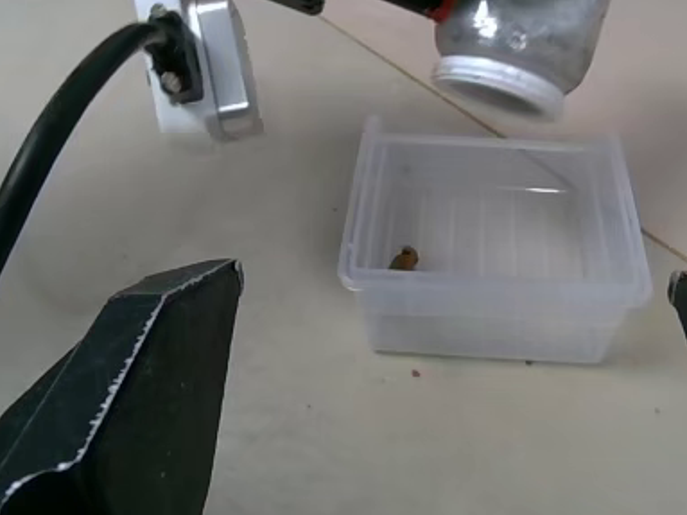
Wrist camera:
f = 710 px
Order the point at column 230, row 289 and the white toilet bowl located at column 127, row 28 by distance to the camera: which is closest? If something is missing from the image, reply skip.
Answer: skip
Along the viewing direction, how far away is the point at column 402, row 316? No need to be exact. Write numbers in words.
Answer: twenty-five centimetres
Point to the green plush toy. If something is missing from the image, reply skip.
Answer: skip
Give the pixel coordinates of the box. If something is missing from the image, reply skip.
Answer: column 492, row 232
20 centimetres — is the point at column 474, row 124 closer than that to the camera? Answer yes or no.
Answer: no
